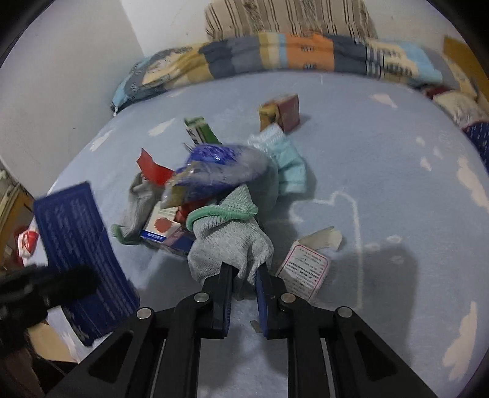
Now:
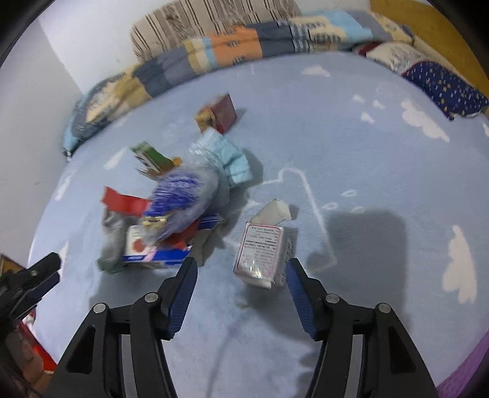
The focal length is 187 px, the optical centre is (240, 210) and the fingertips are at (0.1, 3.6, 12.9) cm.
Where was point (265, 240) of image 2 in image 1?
[309, 268]
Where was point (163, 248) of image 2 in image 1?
[188, 237]
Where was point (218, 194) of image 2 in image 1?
[266, 197]
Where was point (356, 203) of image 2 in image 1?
[397, 251]
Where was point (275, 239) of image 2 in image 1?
[320, 271]
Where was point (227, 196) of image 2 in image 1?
[273, 202]
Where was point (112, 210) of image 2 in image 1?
[143, 178]
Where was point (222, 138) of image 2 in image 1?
[286, 139]
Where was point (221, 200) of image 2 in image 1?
[265, 205]
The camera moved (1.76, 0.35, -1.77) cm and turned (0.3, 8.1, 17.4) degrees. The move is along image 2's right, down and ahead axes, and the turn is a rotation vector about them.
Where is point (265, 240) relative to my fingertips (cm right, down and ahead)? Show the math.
Same point in image 1: (309, 268)
Lens distortion: too large to triangulate
Estimated depth ≈ 14.6 cm
Right of the camera = (x − centre x) × depth ÷ focal length = (265 − 240) × 14.6 ÷ 187 = 2.0 cm
Down from the camera = (y − centre y) × depth ÷ focal length = (240 − 210) × 14.6 ÷ 187 = 2.3 cm
From the fingertips = (right, down, depth) − fingertips = (2.0, 2.3, 14.6) − (0.1, 3.6, 12.9) = (1.9, -1.3, 1.7) cm
Would closing now pinch that exact spot? no
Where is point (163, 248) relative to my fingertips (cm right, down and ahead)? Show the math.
Same point in image 1: (188, 237)
Lens distortion: too large to triangulate
Estimated depth ≈ 17.3 cm
Right of the camera ≈ -7.7 cm
Down from the camera ≈ 3.8 cm
From the fingertips = (right, down, depth) − fingertips = (-7.7, 3.8, 17.3) − (0.1, 3.6, 12.9) = (-7.8, 0.2, 4.4) cm
Would closing now pinch that exact spot? no
